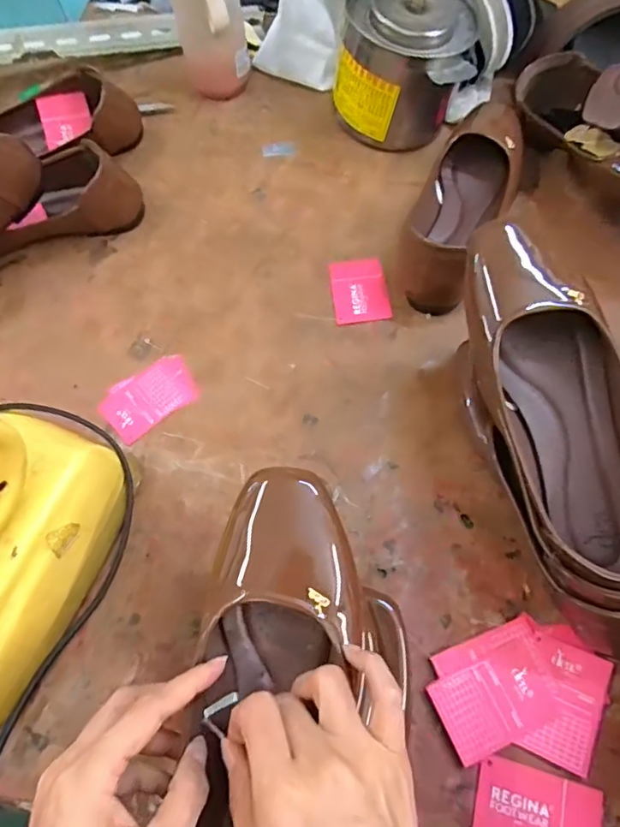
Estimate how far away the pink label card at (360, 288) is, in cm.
52.5
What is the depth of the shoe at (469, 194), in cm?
53.3
